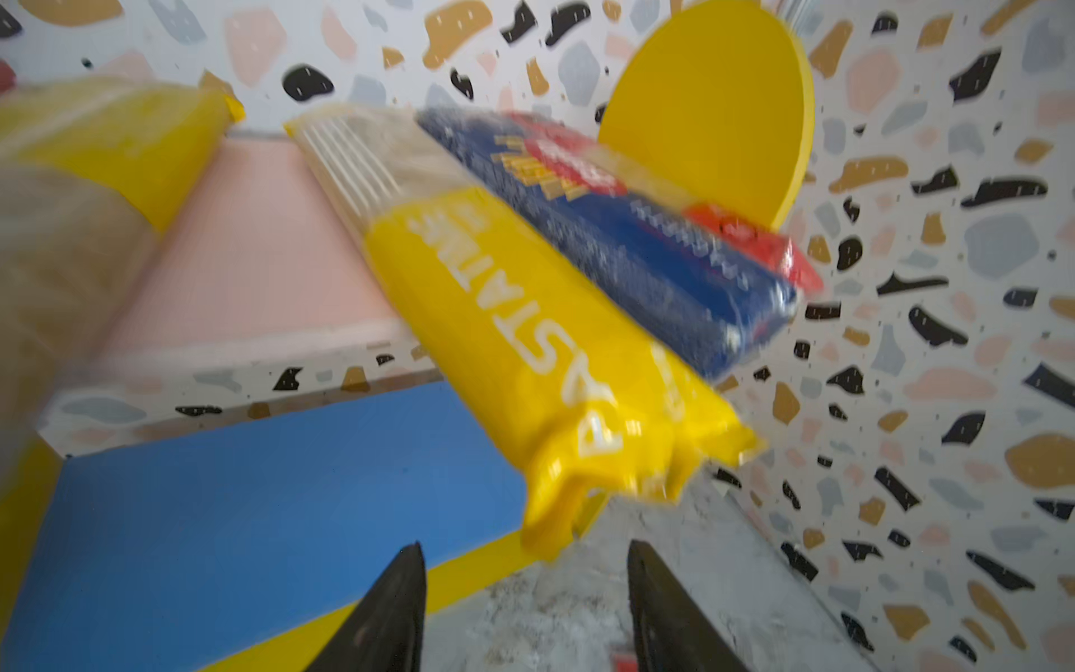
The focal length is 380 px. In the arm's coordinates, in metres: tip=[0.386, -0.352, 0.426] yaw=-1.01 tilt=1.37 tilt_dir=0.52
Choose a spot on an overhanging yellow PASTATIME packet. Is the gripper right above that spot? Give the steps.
Overhanging yellow PASTATIME packet: pixel (524, 325)
Spot straight below the gripper: below the image
Offset right in the image: about -0.008 m
Offset up in the image: about 0.059 m
Image right, in the arm's axes = (cos(yaw), sin(yaw)) = (cos(-1.01), sin(-1.01)) = (0.532, -0.847)
Image up, in the arm's axes = (-sin(yaw), cos(yaw)) = (0.847, 0.532)
Move = offset right * image right + offset up * image up = -0.008 * (0.532, -0.847) + 0.059 * (0.847, 0.532) = (0.046, 0.038) m
New position = tip + move = (0.386, -0.352) + (0.046, 0.038) = (0.432, -0.314) m
Distance to move = sqrt(0.046^2 + 0.038^2) = 0.060 m
Lined up (within 0.02 m)? 0.060 >= 0.02, so no
